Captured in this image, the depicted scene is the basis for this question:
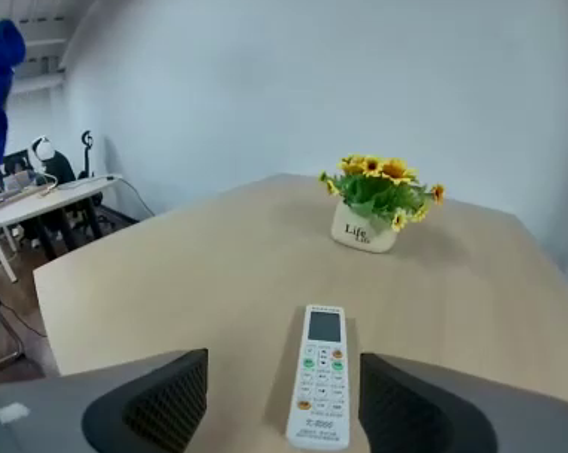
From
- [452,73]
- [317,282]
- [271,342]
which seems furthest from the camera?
[452,73]

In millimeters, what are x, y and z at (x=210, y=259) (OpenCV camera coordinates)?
(-120, 52, 354)

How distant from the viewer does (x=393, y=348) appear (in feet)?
0.632

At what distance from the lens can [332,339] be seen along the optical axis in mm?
187

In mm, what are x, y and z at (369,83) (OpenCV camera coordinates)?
(297, -512, 704)

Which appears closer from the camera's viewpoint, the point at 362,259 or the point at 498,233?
the point at 362,259

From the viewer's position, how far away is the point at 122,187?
1992 mm

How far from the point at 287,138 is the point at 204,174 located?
0.606 m

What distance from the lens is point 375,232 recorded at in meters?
0.361

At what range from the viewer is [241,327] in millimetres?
225

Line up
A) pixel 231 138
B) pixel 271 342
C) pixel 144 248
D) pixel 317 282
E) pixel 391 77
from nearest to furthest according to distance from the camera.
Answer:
pixel 271 342 → pixel 317 282 → pixel 144 248 → pixel 391 77 → pixel 231 138

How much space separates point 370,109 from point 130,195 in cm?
218.1

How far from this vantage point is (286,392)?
0.512 ft

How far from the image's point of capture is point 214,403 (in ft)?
0.479

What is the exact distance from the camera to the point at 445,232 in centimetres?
44.8

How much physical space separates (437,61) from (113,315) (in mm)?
1008

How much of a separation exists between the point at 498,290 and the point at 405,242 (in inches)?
7.47

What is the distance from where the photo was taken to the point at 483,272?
0.299 meters

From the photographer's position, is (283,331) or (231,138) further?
(231,138)

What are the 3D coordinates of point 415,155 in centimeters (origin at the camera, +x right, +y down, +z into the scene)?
(45.9, -25.8, 70.9)

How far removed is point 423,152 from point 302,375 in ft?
2.648

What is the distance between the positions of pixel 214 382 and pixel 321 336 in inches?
4.13

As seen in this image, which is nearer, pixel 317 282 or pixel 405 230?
pixel 317 282
